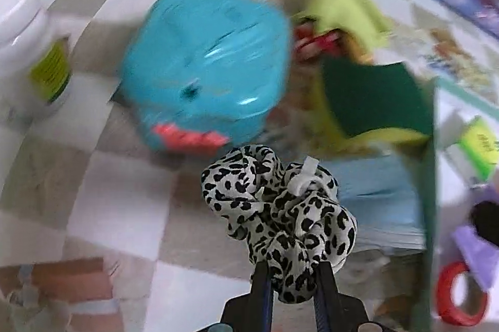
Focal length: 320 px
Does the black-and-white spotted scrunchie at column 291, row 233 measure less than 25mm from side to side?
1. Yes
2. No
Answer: 2. No
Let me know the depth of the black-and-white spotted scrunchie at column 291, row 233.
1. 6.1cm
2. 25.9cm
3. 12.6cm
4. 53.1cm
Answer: 3. 12.6cm
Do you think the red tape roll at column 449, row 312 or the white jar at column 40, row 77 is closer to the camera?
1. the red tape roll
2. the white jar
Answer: 2. the white jar
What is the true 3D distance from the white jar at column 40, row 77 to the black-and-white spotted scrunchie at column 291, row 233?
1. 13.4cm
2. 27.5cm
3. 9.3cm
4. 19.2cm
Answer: 4. 19.2cm
